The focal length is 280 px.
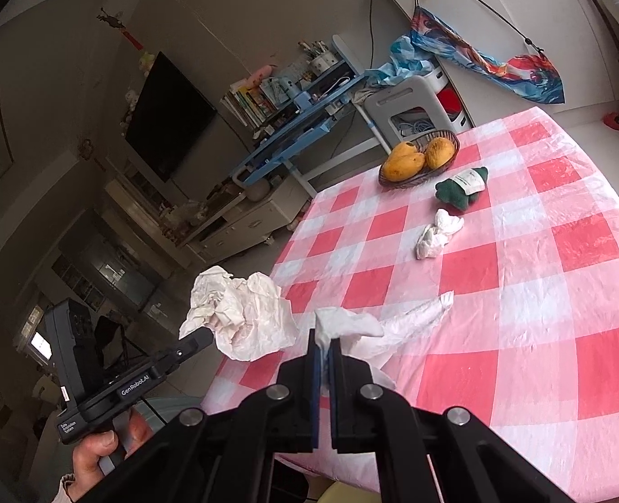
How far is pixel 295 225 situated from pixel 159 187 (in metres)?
1.934

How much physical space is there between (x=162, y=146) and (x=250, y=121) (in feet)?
3.878

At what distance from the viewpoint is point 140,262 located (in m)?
4.027

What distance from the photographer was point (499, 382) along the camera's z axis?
0.125 meters

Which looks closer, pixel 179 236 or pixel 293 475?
pixel 293 475

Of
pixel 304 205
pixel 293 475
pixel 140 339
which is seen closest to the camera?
pixel 293 475

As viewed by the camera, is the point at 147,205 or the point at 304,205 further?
the point at 147,205

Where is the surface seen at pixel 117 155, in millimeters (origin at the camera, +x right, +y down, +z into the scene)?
(-2214, -1138, 2487)

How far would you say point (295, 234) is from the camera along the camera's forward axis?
51.2 centimetres

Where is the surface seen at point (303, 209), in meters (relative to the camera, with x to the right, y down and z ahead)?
(-0.042, -0.275, 1.794)

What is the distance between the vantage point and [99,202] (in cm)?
354.7

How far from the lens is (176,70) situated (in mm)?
1455

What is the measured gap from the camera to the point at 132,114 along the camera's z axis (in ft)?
6.208

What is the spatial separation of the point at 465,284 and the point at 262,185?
1568 mm

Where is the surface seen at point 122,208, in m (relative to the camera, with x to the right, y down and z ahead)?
(-2.716, -0.672, 3.332)

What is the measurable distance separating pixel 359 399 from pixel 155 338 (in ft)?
10.028

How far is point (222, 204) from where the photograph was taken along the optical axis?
1.940 m

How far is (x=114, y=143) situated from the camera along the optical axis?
7.743 ft

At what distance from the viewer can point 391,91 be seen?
3.185 feet

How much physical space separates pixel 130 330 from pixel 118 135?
292.0cm

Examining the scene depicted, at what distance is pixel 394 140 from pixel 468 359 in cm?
122.1

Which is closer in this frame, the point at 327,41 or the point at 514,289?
the point at 514,289

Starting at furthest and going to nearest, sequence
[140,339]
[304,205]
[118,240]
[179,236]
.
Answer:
[118,240], [140,339], [179,236], [304,205]
